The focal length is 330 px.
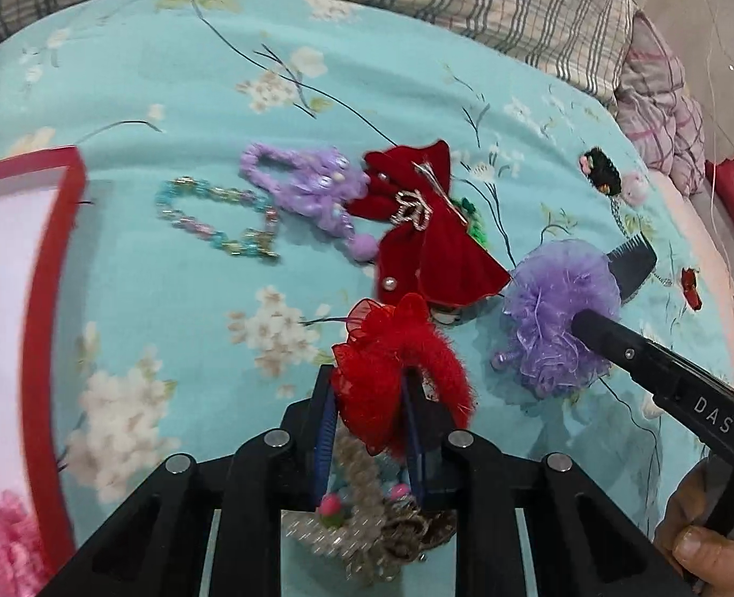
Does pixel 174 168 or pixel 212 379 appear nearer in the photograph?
pixel 212 379

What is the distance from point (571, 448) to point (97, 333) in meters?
0.27

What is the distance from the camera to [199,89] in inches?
6.89

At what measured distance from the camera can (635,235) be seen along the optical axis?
11.38 inches

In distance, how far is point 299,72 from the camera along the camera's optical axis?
0.682 feet

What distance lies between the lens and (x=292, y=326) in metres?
0.16

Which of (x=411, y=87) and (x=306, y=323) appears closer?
(x=306, y=323)

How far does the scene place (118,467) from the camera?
0.10 meters

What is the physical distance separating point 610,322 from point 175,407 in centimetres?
20.8

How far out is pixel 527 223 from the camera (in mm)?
229

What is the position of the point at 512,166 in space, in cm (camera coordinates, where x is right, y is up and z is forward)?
(12.5, 11.2, 24.7)

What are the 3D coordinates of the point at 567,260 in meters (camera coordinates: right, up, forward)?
(0.107, 0.019, 0.153)

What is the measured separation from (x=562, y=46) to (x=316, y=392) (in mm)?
665

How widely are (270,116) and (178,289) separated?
0.14m

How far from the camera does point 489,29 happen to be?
0.34m

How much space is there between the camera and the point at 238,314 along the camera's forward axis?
150 mm

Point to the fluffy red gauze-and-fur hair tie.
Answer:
(397, 368)

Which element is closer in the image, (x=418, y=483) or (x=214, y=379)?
(x=418, y=483)
